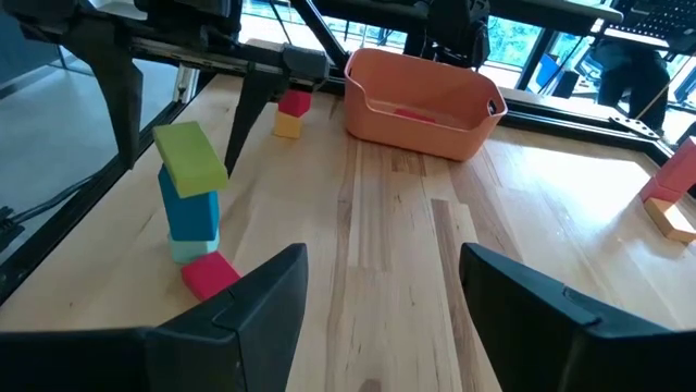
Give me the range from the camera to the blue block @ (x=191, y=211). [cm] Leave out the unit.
24
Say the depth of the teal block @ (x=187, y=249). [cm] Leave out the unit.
27
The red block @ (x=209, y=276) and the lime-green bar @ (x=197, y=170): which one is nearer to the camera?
lime-green bar
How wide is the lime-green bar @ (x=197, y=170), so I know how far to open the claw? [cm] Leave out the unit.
3
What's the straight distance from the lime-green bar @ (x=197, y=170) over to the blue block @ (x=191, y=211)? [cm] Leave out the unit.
4
